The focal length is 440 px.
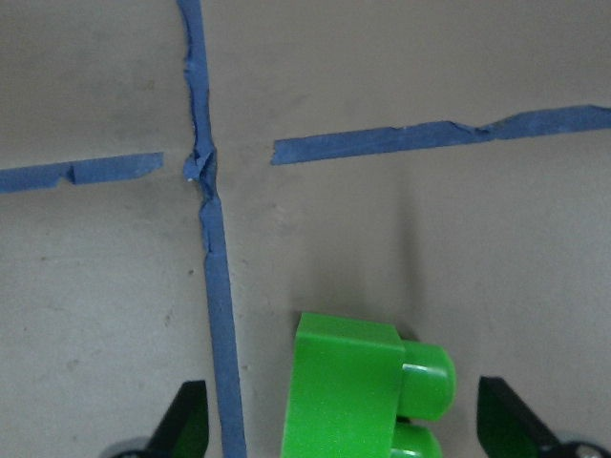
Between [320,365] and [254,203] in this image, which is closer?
[320,365]

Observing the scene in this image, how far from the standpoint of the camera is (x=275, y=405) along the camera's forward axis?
0.612 ft

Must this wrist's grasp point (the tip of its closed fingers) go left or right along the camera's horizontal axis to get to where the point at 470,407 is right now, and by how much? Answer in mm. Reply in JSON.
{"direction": "right", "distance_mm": 55}

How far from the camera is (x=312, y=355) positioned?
0.498ft

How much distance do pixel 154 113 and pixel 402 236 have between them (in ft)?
0.376

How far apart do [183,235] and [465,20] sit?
0.469 feet

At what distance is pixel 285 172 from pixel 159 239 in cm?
6.0

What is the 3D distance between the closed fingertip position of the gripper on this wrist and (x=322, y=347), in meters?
0.020

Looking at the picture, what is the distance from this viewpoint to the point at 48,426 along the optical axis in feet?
0.635

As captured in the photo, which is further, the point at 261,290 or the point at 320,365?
the point at 261,290

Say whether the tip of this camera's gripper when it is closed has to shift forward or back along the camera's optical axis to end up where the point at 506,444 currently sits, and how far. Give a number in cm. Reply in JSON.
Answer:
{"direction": "back", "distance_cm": 3.6}

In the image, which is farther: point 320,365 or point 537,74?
point 537,74

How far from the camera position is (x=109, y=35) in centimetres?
18.5

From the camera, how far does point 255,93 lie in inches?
7.16

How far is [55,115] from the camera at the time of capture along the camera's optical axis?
188mm

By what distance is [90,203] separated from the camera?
0.188 m

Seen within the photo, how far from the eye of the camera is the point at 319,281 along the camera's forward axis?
183 mm

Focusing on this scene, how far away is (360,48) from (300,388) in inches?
5.21

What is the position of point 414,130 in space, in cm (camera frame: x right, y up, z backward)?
(4.3, 4.0, -17.8)

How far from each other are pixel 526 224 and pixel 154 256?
15.3 cm

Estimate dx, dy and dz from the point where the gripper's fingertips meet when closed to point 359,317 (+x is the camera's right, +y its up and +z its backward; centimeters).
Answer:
(1.0, 2.1, -2.2)

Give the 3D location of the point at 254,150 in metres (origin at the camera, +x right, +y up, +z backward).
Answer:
(-0.022, 0.032, -0.183)

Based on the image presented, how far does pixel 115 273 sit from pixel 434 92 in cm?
15.2

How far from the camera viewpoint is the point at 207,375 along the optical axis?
188 mm

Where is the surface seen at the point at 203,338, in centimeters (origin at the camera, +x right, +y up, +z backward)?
(-4.4, -4.6, -18.7)
